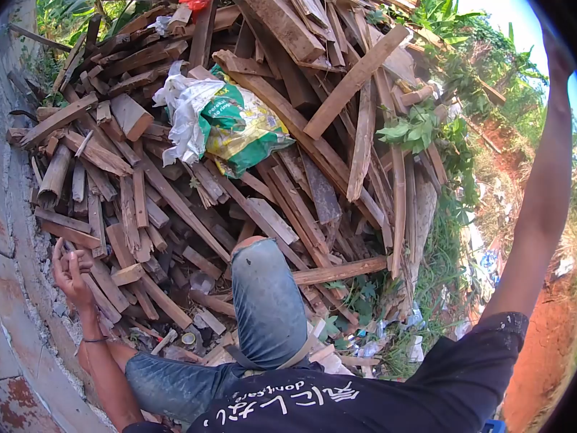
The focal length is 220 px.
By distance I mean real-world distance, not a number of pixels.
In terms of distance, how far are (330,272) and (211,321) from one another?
0.696 m

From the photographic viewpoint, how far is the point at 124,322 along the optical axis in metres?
0.691

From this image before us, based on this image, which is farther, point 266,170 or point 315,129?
point 266,170

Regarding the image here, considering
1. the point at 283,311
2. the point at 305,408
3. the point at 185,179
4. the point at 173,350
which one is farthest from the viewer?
the point at 185,179

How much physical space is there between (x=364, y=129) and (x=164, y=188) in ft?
2.573

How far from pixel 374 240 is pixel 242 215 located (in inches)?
37.48

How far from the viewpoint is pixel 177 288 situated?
111.2 cm

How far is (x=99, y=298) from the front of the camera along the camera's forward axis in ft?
1.965

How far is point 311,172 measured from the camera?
84.9 cm

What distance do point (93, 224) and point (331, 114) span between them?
0.983 metres

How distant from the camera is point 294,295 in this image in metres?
0.398

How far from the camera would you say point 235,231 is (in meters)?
1.284

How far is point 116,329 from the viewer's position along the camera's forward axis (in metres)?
0.620

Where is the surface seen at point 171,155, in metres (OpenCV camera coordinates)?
(-0.367, -0.198, 0.615)

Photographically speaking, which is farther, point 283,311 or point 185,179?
point 185,179

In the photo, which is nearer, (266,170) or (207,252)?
(266,170)

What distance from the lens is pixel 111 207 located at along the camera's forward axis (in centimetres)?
79.1

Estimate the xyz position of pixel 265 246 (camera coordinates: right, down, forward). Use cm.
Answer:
(-4.0, 5.3, 38.2)

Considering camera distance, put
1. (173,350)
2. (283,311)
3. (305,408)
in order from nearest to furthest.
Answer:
(305,408) < (283,311) < (173,350)

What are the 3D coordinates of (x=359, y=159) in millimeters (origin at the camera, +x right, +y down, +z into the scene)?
(221, -176, 645)

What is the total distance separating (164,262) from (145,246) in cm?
25.4

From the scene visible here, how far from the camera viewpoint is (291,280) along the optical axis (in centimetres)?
40.4

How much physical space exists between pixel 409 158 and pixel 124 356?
4.470 feet
